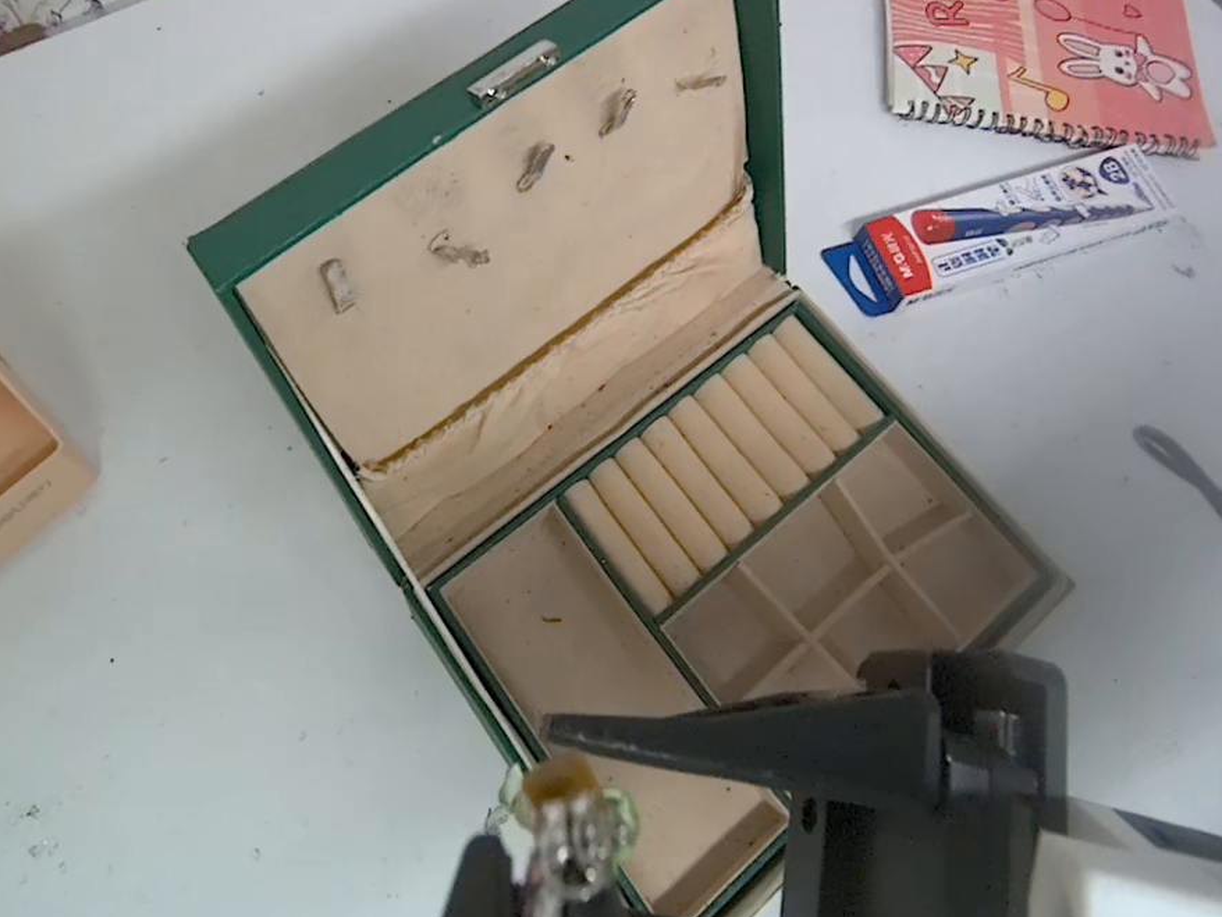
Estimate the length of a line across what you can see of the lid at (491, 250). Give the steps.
True span ≈ 22.6 cm
Opposite edges: (289, 376), (778, 72)
Span in pixels = √((778 − 289)² + (376 − 72)²) = 576 px
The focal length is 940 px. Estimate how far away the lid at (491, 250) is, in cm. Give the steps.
Distance = focal length × true span ÷ span in pixels = 940 × 22.6 ÷ 576 = 36.9 cm
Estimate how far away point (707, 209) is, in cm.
42.3
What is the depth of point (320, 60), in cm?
58.1
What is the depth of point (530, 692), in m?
0.387
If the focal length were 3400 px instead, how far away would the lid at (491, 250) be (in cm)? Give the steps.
Distance = focal length × true span ÷ span in pixels = 3400 × 22.6 ÷ 576 = 133.4 cm
